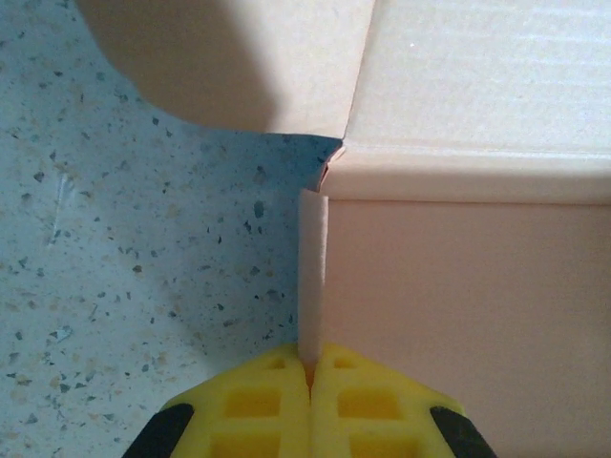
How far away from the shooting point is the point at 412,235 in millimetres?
122

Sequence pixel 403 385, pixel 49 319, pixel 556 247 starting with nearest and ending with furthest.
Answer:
pixel 403 385 < pixel 49 319 < pixel 556 247

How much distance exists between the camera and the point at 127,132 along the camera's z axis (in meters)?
0.113

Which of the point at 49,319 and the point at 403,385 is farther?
the point at 49,319

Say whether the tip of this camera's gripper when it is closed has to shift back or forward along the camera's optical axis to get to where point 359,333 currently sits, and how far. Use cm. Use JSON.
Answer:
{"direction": "forward", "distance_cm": 2.6}

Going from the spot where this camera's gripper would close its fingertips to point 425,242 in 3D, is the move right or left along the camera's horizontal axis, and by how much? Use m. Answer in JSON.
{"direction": "right", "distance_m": 0.038}

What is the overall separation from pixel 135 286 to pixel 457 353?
0.347 ft

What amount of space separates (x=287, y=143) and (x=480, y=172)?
0.063 metres

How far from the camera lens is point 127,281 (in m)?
0.112

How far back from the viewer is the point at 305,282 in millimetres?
82

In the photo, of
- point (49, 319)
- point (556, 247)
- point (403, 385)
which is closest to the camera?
point (403, 385)

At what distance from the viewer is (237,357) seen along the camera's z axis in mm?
119

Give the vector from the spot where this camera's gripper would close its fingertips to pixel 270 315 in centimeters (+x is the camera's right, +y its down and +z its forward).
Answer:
(-1.3, -0.6, 2.8)

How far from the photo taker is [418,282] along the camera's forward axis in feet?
0.398

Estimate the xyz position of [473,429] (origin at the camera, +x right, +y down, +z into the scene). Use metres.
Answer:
(0.026, 0.031, 0.057)

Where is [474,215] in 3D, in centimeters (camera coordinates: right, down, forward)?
(5.7, -0.5, 12.5)

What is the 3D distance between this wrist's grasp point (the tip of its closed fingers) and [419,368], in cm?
4.8

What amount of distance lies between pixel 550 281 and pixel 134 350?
0.140 meters

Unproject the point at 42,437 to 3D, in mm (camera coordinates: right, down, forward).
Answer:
(-77, 61, 107)

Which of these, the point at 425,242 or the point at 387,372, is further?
the point at 425,242

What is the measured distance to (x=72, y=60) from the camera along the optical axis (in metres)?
0.109

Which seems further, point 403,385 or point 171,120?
point 171,120

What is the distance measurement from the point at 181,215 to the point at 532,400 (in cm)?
13.2

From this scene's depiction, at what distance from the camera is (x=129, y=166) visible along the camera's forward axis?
0.369 ft

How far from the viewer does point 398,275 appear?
0.121m

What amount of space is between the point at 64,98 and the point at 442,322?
0.448 ft
